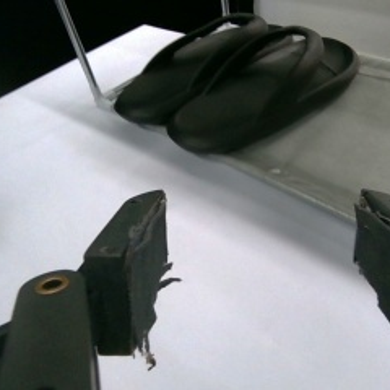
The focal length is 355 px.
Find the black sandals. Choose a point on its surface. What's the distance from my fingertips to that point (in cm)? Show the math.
Where the fingertips would meet: pixel (259, 215), depth ≈ 11.2 cm
Black sandals: pixel (237, 77), depth ≈ 41.2 cm
Ahead = object depth − fingertip depth = 41.2 − 11.2 = 30.0 cm
Right of the fingertips ≈ -0.1 cm
Down from the fingertips ≈ -14.4 cm
Straight-line distance = √(ahead² + right² + down²) = √(30.0² + (-0.1)² + (-14.4)²) = 33.3 cm
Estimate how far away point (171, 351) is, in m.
0.24
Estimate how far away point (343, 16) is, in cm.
114.0
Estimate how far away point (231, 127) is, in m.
0.35
